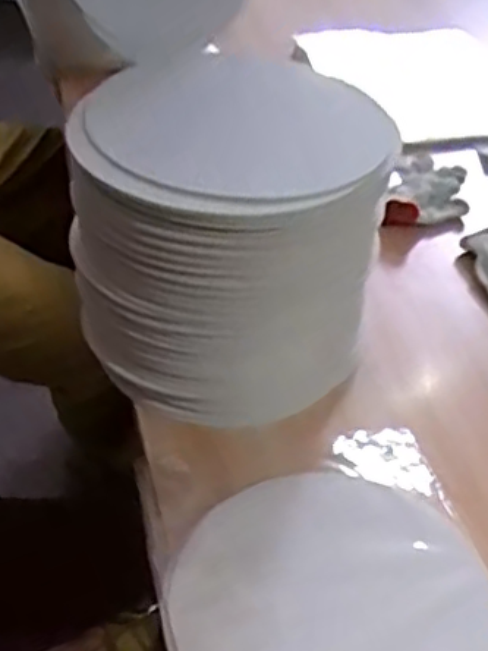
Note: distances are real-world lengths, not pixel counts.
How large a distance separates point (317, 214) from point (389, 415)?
0.230m

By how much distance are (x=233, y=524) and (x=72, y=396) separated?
1.745ft

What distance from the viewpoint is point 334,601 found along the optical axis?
593 millimetres

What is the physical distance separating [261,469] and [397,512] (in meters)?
0.130

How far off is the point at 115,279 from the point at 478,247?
45.2 cm

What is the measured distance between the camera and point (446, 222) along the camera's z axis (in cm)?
102.2

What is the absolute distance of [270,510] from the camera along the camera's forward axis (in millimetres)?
654

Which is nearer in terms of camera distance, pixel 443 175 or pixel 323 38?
pixel 443 175

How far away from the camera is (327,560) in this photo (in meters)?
0.620

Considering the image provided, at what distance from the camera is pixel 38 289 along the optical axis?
1.032 m

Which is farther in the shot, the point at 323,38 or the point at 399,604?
the point at 323,38

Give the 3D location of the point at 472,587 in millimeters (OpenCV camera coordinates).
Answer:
(174, 197, 601)

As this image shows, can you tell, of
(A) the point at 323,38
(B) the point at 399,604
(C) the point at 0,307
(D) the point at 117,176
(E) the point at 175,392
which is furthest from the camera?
(A) the point at 323,38

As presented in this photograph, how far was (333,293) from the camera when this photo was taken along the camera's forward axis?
712mm

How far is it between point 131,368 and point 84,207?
14.1 centimetres

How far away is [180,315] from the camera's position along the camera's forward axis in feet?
2.254

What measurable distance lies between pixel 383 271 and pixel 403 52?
2.128 ft

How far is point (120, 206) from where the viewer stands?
0.648 meters

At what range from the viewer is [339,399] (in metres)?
0.775

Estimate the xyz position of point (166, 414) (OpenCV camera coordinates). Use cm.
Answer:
(-7.0, 8.1, 75.1)

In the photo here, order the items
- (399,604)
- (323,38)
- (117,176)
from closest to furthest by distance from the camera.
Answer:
1. (399,604)
2. (117,176)
3. (323,38)

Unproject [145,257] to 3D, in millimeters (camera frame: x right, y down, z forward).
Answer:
(-76, -51, 665)

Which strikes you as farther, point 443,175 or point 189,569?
point 443,175
